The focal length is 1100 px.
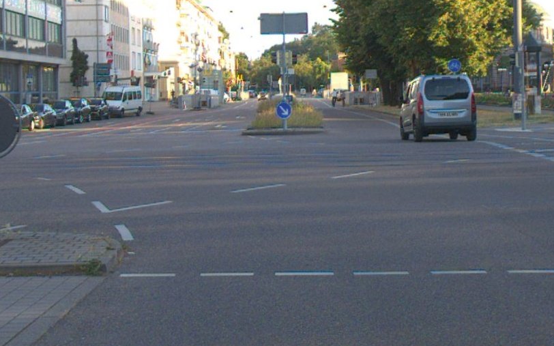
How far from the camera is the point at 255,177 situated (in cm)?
1991

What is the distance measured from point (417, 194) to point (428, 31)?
41.5 meters

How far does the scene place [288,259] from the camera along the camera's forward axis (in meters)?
10.8

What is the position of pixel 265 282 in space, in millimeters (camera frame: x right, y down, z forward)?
(-92, 886, 9482)

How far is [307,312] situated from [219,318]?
0.67 meters

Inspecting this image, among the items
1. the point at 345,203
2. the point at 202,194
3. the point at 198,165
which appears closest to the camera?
the point at 345,203

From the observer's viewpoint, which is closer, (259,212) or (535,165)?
(259,212)

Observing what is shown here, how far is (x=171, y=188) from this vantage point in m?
18.0

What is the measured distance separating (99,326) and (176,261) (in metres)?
2.95

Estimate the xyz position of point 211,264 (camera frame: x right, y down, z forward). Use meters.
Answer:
(-0.61, 0.81, 10.47)

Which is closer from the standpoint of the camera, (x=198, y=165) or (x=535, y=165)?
(x=535, y=165)

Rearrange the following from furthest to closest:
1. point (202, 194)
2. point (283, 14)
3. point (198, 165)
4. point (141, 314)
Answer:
point (283, 14) > point (198, 165) > point (202, 194) > point (141, 314)

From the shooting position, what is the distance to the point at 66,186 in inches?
735

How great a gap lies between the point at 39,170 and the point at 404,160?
775 centimetres

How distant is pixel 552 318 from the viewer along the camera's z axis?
7889 millimetres

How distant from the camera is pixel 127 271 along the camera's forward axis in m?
10.1

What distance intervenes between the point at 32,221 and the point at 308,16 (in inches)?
1283

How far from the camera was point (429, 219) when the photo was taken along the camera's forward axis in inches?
542

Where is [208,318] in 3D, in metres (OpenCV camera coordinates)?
(-0.49, 0.99, 8.00)

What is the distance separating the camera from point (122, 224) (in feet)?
44.9

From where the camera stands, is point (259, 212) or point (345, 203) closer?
point (259, 212)

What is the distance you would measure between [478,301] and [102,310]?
9.35 feet

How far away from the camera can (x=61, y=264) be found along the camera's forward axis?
32.7 feet
